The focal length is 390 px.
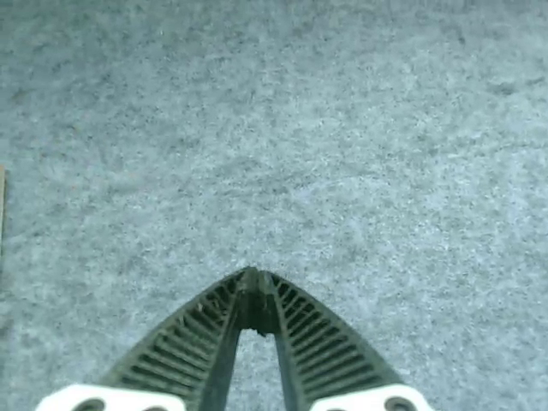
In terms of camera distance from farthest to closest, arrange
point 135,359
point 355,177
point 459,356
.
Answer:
point 355,177 > point 459,356 > point 135,359

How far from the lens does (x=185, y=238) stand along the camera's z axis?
181 mm

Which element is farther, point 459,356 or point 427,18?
point 427,18

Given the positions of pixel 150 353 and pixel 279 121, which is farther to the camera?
pixel 279 121

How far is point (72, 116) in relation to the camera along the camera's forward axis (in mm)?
209

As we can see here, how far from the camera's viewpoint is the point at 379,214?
0.184 m

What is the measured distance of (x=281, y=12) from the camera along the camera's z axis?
23.6 centimetres

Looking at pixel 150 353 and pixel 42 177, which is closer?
pixel 150 353

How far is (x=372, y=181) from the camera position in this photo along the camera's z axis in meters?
0.192

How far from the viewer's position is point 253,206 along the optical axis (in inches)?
7.36

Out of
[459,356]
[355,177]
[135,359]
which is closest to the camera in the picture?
[135,359]

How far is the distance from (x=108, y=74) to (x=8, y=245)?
105 mm

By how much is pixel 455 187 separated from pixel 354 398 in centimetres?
14.1

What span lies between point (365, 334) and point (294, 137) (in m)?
0.102

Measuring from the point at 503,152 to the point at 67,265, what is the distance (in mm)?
218

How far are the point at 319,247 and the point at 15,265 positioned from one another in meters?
0.140

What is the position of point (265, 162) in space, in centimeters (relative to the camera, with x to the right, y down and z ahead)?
(-0.9, -2.2, 19.6)

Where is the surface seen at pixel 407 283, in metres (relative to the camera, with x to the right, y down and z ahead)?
(0.054, 0.034, 0.171)

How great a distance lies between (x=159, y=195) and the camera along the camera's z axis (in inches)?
7.48

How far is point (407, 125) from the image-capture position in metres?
0.204

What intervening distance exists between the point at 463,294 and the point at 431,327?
21mm

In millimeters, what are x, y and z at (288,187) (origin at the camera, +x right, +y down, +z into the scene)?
(2, -9, 191)

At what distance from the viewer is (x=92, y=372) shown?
160mm
